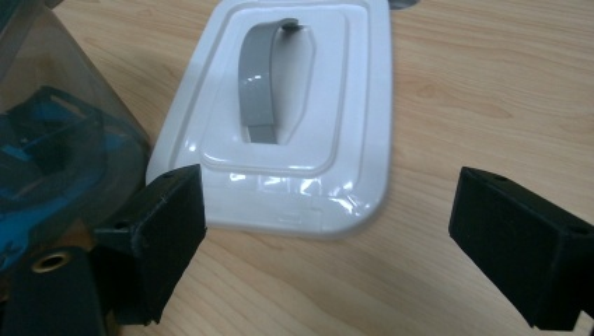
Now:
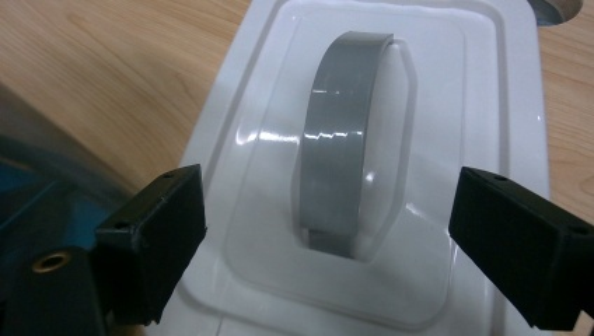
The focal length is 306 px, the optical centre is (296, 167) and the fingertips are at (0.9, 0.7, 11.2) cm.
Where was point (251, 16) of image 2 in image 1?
[211, 23]
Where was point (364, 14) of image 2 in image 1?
[285, 14]
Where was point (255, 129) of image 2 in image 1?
[216, 87]
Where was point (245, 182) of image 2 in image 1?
[211, 116]
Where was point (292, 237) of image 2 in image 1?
[241, 138]
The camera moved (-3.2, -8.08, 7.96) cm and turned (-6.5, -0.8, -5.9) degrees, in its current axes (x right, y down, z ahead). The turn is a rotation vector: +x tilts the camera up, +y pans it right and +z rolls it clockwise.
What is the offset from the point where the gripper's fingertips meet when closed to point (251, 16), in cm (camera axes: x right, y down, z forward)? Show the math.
In image 1: (211, 23)
Lens distortion: small
Without the rotation = (211, 23) rotated by (6.5, 0.8, 5.9) degrees = (228, -30)
Disparity in y = -30 − 16 = -46 px
Pixels from centre = -30 − 167 = -197 px
Depth = (focal length × move down − pixels from centre × move ahead) ÷ disparity = (306 × (-8.08) − (-197) × 7.96) ÷ (-46) = (-2472.48 − (-1568.12)) ÷ (-46) = -904.36 ÷ (-46) = 19.7 cm
Right of the camera = (x − centre x) × depth ÷ focal length = (251 − 296) × 19.7 ÷ 306 = -2.9 cm
Down from the camera = (y − centre y) × depth ÷ focal length = (16 − 167) × 19.7 ÷ 306 = -9.7 cm
Offset = (right, down, depth) − fingertips = (-2.9, -9.7, 19.7) − (0.9, 0.7, 11.2) = (-3.8, -10.4, 8.5) cm
Is that point where the fingertips would close? no
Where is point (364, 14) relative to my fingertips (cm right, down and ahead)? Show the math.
In image 1: (285, 14)
Lens distortion: small
Without the rotation = (285, 14) rotated by (6.5, 0.8, 5.9) degrees = (307, -32)
Disparity in x = 307 − 364 = -57 px
Pixels from centre = 307 − 296 = 11 px
Depth = (focal length × move right − pixels from centre × move ahead) ÷ disparity = (306 × (-3.2) − 11 × 7.96) ÷ (-57) = (-979.2 − 87.56) ÷ (-57) = -1066.76 ÷ (-57) = 18.7 cm
Right of the camera = (x − centre x) × depth ÷ focal length = (364 − 296) × 18.7 ÷ 306 = 4.2 cm
Down from the camera = (y − centre y) × depth ÷ focal length = (14 − 167) × 18.7 ÷ 306 = -9.3 cm
Offset = (right, down, depth) − fingertips = (4.2, -9.3, 18.7) − (0.9, 0.7, 11.2) = (3.3, -10.0, 7.5) cm
Is that point where the fingertips would close? no
